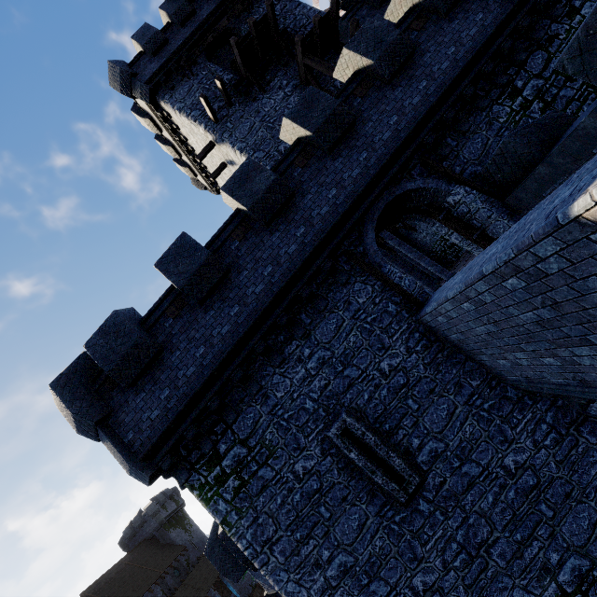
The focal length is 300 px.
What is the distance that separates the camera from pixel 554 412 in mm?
7230

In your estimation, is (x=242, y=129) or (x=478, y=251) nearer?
(x=478, y=251)

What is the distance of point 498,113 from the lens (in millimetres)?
9172

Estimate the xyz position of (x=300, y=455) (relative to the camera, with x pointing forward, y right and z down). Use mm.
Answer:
(7891, 62, 4155)

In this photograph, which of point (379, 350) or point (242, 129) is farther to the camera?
point (242, 129)

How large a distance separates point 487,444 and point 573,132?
22.8ft

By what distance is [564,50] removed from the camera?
5066 mm

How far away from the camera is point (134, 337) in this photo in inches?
326

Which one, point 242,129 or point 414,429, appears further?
point 242,129

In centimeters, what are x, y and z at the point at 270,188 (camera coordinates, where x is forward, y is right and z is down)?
(872, -83, -320)

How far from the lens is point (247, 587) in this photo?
4353 cm

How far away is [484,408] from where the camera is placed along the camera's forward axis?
7.48 m

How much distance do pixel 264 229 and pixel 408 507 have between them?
824 centimetres

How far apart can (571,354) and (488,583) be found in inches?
240

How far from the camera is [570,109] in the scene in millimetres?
8844

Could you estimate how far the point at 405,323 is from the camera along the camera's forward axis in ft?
27.0

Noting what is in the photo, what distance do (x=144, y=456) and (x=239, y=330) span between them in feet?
13.7

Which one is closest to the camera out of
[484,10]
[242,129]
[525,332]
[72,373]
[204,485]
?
[525,332]

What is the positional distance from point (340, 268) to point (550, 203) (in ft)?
19.1

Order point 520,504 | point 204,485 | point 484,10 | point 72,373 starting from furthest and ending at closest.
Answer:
1. point 484,10
2. point 72,373
3. point 204,485
4. point 520,504

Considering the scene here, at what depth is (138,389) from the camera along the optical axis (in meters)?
8.48

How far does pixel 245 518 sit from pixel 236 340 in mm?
4578

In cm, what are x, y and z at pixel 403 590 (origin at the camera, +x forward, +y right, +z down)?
(692, 243, 676)
